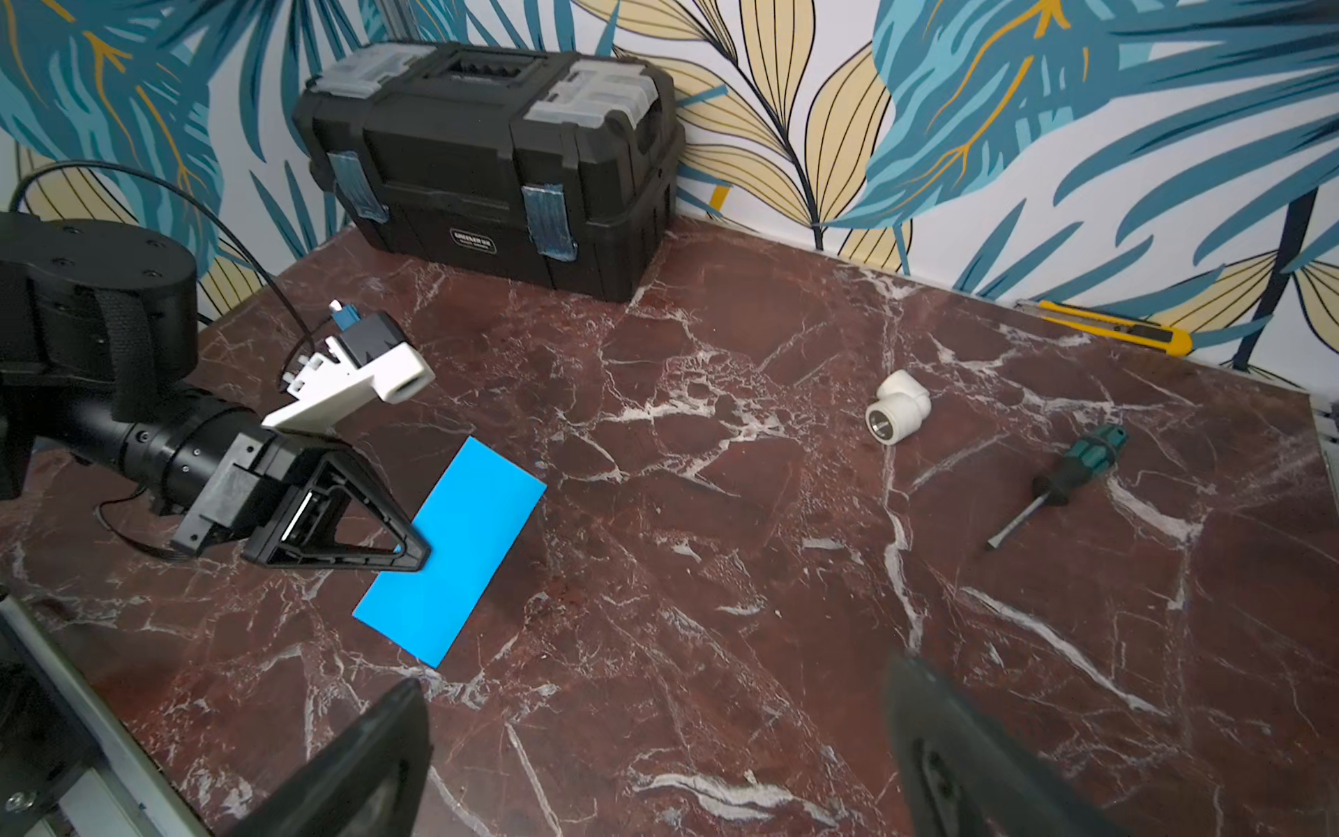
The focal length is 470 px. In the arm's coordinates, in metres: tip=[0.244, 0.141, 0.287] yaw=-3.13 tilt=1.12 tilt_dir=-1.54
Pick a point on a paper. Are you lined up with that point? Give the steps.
Paper: at (452, 550)
Going straight down, the gripper lands at: (678, 765)
Offset right in the picture ≈ -0.140 m
Offset up in the picture ≈ 0.098 m
Picture right, in the arm's axes = (cos(yaw), sin(yaw)) = (cos(-3.13), sin(-3.13)) = (-1.000, -0.012)
Picture up, in the arm's axes = (-sin(yaw), cos(yaw)) = (0.012, -1.000)
Move = offset right · picture right + offset up · picture up = -0.140 · (-1.000, -0.012) + 0.098 · (0.012, -1.000) = (0.141, -0.096) m
New position = tip + move = (0.244, 0.141) + (0.141, -0.096) = (0.385, 0.045) m
Length of the move = √(0.141² + (-0.096)²) = 0.171 m
Lined up (within 0.02 m)? 0.171 ≥ 0.02, so no
